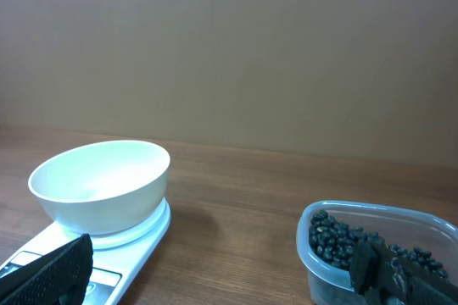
The side offset from the fingertips to the white scale near <124, 248> works out to 12.1 cm left.
Relative to the jaws, the side-to-side position of the bowl near <97, 186> is 19.0 cm left.
The gripper's remaining advance to be level with the bowl near <97, 186> is 27.1 cm.
